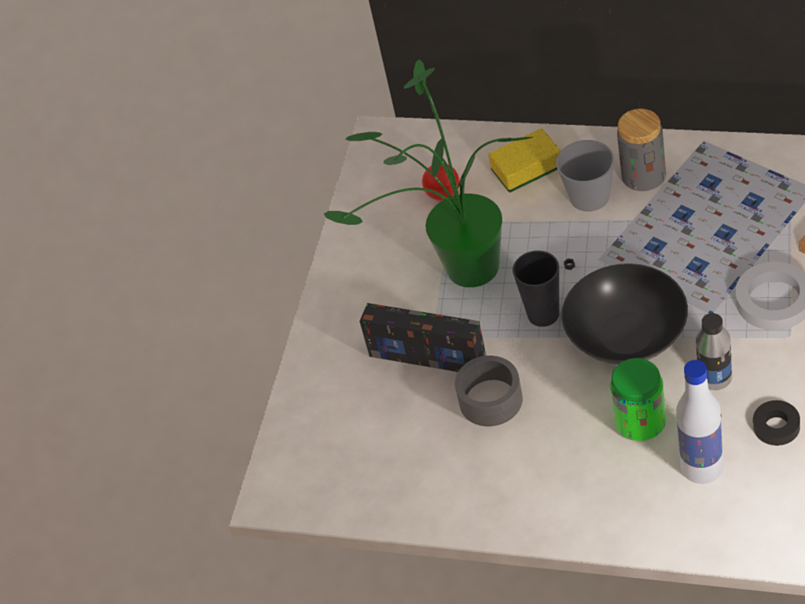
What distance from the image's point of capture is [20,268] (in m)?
4.42

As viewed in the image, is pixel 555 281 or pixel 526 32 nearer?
pixel 555 281

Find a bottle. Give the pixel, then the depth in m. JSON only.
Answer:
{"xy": [699, 427], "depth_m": 2.602}

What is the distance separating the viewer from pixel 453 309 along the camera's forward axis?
298.2cm

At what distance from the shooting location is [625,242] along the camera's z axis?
301.2 centimetres

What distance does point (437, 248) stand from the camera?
9.630 feet

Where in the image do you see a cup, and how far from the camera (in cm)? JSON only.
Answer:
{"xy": [586, 174], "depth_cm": 309.1}

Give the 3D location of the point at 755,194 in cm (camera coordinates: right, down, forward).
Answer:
(55.9, -17.0, 303.2)

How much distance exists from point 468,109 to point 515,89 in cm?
11.1

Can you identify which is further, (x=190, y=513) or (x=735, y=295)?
(x=190, y=513)

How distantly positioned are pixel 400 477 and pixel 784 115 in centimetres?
104.3

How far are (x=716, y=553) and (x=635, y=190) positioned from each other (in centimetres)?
69.0

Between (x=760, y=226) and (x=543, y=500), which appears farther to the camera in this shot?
(x=760, y=226)

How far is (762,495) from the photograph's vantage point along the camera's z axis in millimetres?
2679

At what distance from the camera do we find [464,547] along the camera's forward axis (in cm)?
270.4

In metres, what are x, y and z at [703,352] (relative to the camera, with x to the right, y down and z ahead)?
(0.433, 0.073, 2.745)

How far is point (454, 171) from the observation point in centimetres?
310.8

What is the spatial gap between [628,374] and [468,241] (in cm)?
36.2

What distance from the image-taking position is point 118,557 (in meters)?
3.86
